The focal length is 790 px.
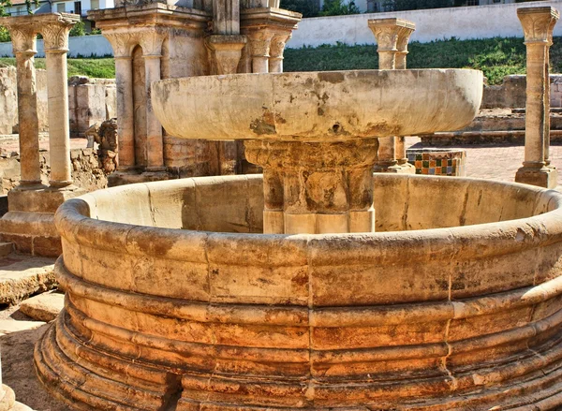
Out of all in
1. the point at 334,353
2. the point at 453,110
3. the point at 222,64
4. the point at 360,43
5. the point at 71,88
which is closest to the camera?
the point at 334,353

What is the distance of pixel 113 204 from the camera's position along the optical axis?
5.59m

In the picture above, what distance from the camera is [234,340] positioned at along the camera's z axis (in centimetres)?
368

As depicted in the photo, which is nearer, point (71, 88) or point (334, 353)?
point (334, 353)

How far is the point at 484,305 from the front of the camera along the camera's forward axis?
369cm

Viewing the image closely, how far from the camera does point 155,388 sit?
372 centimetres

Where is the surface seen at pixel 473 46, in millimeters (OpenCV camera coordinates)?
(9462, -7828, 39000)

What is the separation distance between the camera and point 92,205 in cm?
520

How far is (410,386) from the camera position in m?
3.53

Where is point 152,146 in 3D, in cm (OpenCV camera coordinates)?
(-147, -67, 903)

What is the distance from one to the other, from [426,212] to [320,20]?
3862 cm

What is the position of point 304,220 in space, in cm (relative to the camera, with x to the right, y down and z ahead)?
(15, 9, 486)

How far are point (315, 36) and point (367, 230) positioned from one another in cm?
3976

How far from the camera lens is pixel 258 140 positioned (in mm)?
4789

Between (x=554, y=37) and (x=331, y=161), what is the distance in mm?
36634

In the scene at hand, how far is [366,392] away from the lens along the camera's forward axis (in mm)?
3521

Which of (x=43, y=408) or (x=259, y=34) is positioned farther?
(x=259, y=34)

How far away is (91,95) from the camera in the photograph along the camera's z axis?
965 inches

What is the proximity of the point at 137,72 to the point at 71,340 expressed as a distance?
17.9ft

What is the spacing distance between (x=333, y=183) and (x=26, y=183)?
4013mm

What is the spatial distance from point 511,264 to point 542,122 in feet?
22.1

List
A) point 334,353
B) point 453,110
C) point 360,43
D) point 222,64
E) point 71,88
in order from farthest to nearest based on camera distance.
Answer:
point 360,43
point 71,88
point 222,64
point 453,110
point 334,353

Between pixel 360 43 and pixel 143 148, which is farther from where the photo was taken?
pixel 360 43
